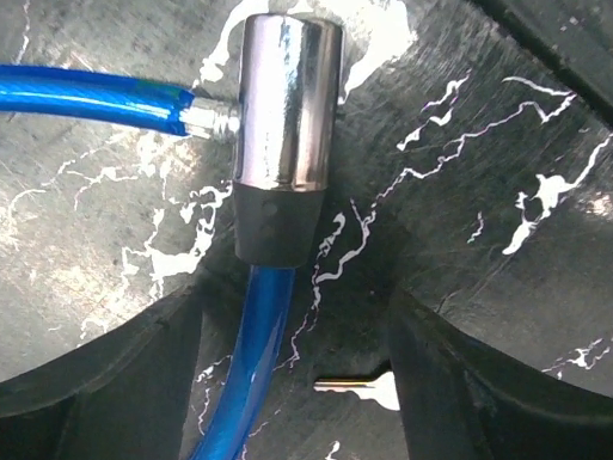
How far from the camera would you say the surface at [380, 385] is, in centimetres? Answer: 16.0 centimetres
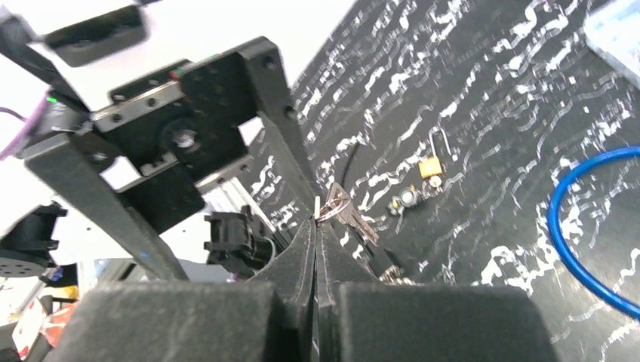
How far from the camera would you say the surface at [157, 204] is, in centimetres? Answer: 20.7 centimetres
